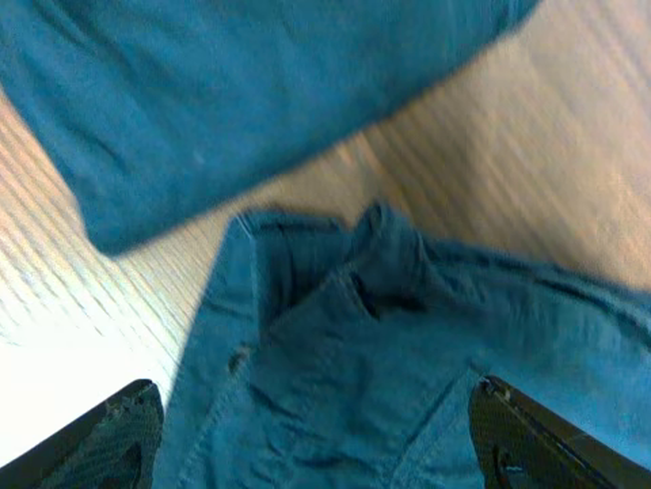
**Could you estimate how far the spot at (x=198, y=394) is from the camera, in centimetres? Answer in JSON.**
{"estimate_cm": 21.4}

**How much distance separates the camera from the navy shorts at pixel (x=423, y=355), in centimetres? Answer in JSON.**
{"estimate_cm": 24.3}

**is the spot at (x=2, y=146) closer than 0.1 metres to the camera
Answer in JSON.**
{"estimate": false}

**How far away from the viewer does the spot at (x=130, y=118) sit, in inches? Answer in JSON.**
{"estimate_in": 8.6}

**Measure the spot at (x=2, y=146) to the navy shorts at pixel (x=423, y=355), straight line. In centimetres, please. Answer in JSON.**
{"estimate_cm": 23.8}

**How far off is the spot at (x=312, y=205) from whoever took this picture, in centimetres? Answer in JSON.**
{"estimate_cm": 23.9}

